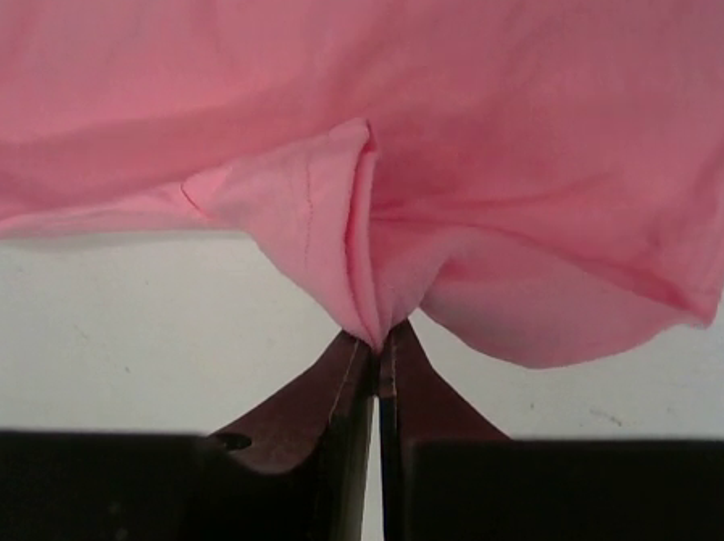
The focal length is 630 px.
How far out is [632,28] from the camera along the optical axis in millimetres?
207

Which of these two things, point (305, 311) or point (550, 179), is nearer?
point (550, 179)

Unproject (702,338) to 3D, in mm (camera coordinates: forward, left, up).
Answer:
(256, -143, -29)

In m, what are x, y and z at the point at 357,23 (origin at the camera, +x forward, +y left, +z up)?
(0.240, 0.002, 0.095)

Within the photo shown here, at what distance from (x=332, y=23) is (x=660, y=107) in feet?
0.413

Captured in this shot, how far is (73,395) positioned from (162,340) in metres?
0.105

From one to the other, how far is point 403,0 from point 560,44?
0.195ft

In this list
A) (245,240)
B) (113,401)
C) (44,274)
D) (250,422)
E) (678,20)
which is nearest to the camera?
(250,422)

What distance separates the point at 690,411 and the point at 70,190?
31.8cm

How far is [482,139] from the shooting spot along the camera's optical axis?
0.239 meters

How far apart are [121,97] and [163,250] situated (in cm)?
8.6

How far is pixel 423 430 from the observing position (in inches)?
3.21

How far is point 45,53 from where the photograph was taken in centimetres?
31.0

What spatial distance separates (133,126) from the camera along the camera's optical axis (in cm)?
30.1

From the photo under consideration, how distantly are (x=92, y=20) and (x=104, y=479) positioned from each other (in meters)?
0.307

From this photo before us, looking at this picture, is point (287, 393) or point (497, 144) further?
point (497, 144)

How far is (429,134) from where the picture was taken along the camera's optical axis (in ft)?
0.804

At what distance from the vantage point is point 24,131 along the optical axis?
0.331 meters

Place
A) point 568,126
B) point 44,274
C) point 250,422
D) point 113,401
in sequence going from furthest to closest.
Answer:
point 113,401
point 44,274
point 568,126
point 250,422

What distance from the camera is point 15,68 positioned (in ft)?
1.053

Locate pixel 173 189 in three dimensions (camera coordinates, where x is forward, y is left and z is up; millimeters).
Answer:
(303, 88, 38)

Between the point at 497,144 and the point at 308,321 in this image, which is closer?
the point at 497,144

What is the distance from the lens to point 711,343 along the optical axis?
255 millimetres
